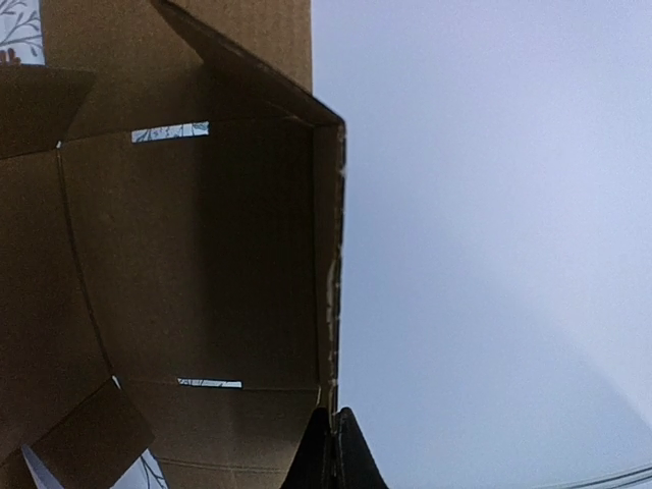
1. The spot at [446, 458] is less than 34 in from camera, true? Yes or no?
yes
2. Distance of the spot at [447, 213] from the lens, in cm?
Roughly 48.4 cm from the viewpoint.
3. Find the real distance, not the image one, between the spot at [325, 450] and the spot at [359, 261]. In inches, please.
The distance is about 17.5 in.
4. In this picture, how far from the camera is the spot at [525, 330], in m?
I'd estimate 0.481 m.
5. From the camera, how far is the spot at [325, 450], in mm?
That's 74 mm.
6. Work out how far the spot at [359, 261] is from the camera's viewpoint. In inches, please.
Estimated at 20.3 in.
